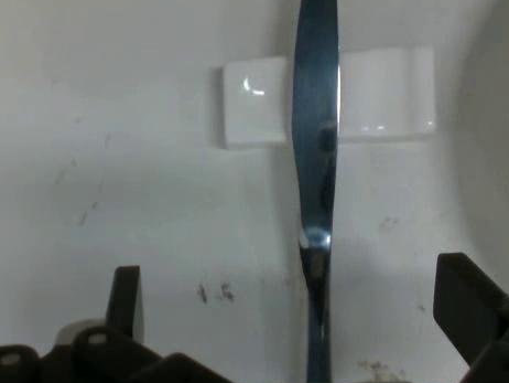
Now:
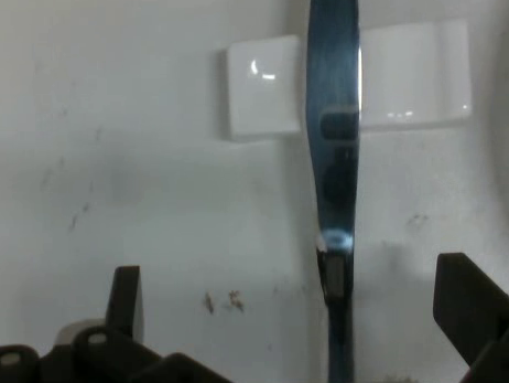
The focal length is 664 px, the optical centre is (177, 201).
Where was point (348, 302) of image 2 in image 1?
[326, 295]
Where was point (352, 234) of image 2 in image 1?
[329, 234]
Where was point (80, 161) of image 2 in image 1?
[89, 165]
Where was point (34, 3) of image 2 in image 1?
[50, 23]
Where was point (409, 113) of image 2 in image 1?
[381, 127]
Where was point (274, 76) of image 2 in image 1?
[264, 92]
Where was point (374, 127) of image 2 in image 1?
[350, 139]
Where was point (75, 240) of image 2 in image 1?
[82, 236]
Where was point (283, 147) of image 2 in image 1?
[271, 155]
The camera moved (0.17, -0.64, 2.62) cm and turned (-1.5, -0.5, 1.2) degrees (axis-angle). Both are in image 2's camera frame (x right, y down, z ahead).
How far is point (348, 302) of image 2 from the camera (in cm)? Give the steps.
In image 1: (326, 295)
Lens distortion: small
With the camera's turn undone = (326, 295) rotated by (1.5, 0.5, -1.2) degrees = (333, 274)
Shift in y = 274 - 302 = -28 px
Pixels from centre = 274 - 201 = 73 px
Depth = (focal length * move down - pixels from centre * move ahead) / shift = (664 * (-0.64) - 73 * 2.62) / (-28) = (-424.96 - 191.26) / (-28) = -616.22 / (-28) = 22.0 cm
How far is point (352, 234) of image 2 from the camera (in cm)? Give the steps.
In image 1: (329, 234)
Lens distortion: small
With the camera's turn undone = (329, 234) rotated by (1.5, 0.5, -1.2) degrees = (335, 213)
Shift in y = 213 - 234 = -21 px
Pixels from centre = 213 - 201 = 12 px
Depth = (focal length * move down - pixels from centre * move ahead) / shift = (664 * (-0.64) - 12 * 2.62) / (-21) = (-424.96 - 31.44) / (-21) = -456.4 / (-21) = 21.7 cm
